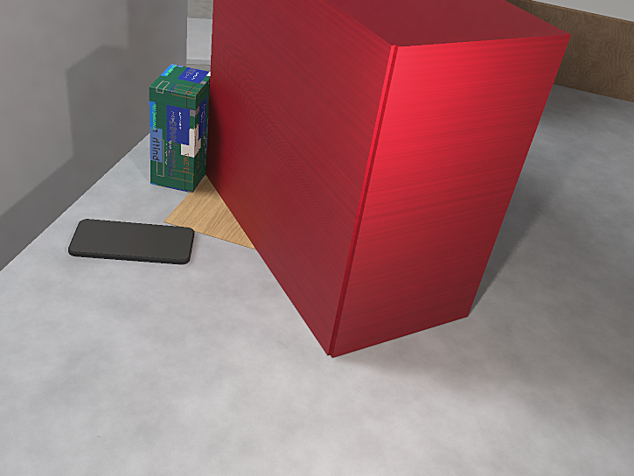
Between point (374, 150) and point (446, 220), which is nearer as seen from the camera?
point (374, 150)

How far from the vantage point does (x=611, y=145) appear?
1337 millimetres

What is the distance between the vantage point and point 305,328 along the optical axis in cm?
81.3

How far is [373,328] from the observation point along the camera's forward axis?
78.3 centimetres

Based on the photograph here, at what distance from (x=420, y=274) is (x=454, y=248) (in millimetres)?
49

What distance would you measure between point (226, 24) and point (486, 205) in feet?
1.329

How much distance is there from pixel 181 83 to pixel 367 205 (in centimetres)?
41.5

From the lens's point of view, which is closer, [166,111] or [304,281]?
[304,281]

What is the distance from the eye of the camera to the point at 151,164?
99.1cm

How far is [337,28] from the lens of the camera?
2.058ft

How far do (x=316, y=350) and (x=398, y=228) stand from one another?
0.619 feet

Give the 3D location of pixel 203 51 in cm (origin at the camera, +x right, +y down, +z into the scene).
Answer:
(-43.2, -70.9, 253.6)

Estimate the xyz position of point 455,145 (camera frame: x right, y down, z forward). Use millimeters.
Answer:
(136, -91, 660)

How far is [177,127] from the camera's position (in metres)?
0.945

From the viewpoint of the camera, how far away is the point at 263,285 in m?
0.865

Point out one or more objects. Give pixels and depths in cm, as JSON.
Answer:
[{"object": "phone", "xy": [132, 241], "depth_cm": 88.7}, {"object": "box", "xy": [179, 128], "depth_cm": 94.5}]

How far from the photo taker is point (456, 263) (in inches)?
30.85

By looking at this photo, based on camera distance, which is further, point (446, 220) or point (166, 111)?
point (166, 111)
